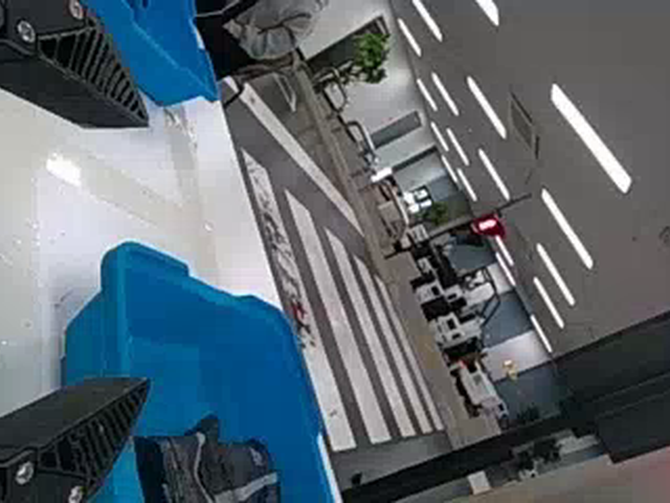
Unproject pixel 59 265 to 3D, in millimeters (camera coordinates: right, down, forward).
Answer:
(-201, 10, 321)

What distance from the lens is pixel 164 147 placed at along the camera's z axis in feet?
1.822

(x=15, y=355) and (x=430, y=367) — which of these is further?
(x=430, y=367)

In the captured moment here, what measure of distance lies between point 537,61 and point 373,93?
4047mm

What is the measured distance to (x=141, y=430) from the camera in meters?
0.321

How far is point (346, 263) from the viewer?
5.087 metres

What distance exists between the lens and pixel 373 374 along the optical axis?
158.54 inches

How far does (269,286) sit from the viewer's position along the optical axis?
0.667 meters

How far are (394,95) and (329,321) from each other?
6.039 m

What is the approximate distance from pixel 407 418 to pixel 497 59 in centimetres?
436.7

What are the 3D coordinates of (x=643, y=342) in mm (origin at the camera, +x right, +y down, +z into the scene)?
(974, 288, 1476)

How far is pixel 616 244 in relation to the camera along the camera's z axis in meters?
5.048

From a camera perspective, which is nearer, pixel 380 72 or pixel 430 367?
pixel 430 367

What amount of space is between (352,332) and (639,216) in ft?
9.208

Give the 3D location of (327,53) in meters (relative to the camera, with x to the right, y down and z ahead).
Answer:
(-0.142, -3.633, 8.302)

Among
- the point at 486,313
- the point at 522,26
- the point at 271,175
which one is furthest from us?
the point at 486,313

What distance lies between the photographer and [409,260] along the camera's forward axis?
7.551 m

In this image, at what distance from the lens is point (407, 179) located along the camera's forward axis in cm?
860.2

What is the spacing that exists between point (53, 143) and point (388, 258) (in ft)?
24.051

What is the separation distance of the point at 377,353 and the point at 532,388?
8.525 meters

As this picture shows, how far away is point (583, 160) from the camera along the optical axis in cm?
481.3

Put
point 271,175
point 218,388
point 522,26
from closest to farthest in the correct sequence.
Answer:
point 218,388 → point 271,175 → point 522,26

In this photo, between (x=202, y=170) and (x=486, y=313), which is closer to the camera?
(x=202, y=170)
